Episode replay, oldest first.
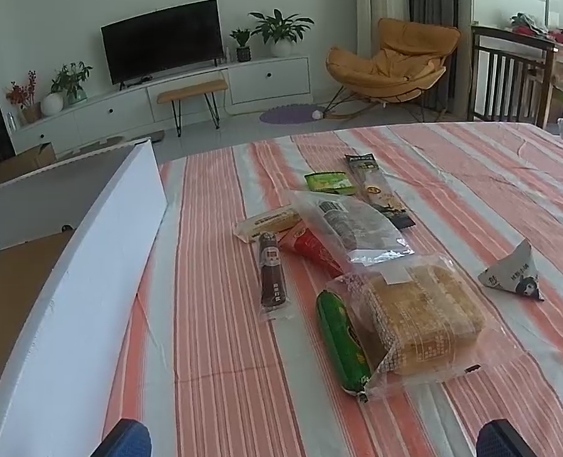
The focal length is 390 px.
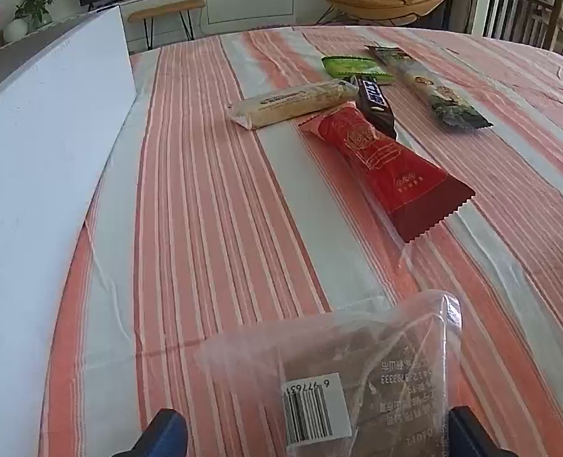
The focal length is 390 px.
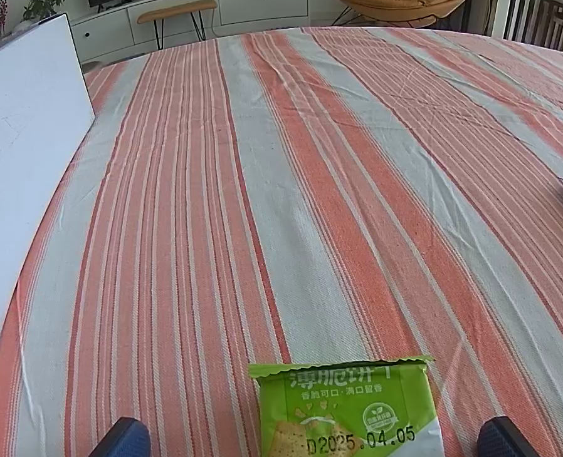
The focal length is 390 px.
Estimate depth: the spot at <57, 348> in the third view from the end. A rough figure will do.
21 cm
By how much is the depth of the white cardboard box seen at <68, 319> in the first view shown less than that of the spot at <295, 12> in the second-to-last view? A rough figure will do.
231 cm
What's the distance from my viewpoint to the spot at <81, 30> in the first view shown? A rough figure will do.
244 cm
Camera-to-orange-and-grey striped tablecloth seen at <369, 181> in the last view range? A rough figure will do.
20 cm
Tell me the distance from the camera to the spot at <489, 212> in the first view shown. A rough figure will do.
44 cm
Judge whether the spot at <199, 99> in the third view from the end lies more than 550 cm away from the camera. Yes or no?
no
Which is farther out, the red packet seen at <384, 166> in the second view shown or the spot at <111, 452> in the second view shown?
the red packet seen at <384, 166> in the second view shown
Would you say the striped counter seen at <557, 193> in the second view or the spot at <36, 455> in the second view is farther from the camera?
the striped counter seen at <557, 193> in the second view
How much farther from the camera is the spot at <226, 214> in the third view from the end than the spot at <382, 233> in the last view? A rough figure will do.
32 cm
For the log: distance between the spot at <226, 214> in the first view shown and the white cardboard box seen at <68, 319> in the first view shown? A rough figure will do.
28 cm
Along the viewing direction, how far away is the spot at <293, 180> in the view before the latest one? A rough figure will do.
23 cm
